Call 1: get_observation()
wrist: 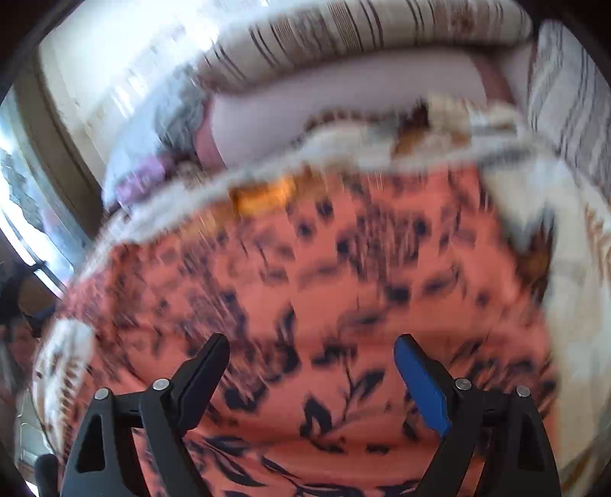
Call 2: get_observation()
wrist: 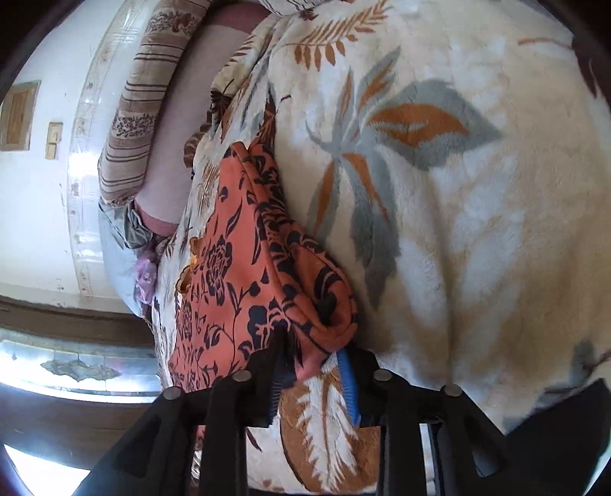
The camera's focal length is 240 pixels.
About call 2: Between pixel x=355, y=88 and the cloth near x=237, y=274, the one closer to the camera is pixel x=355, y=88.
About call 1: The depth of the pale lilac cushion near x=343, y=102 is 35.2 cm.
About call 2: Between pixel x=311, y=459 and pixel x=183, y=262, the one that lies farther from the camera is pixel x=183, y=262.
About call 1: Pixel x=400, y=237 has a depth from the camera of 15.2 cm.
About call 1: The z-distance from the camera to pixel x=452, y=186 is 15.5 cm.
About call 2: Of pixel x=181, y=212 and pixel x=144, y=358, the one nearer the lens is pixel x=181, y=212.
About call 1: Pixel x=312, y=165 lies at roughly 29.7 cm from the camera.
